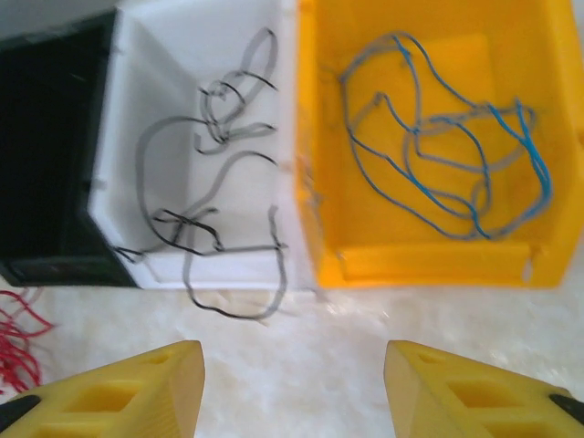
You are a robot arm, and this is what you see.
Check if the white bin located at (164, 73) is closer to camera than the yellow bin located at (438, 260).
No

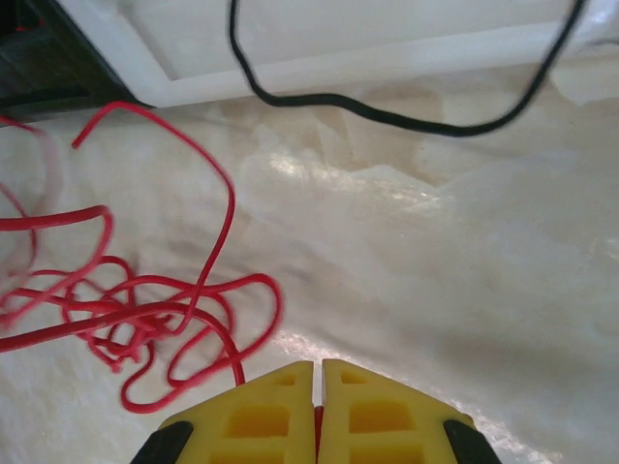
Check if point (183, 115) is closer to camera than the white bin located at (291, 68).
No

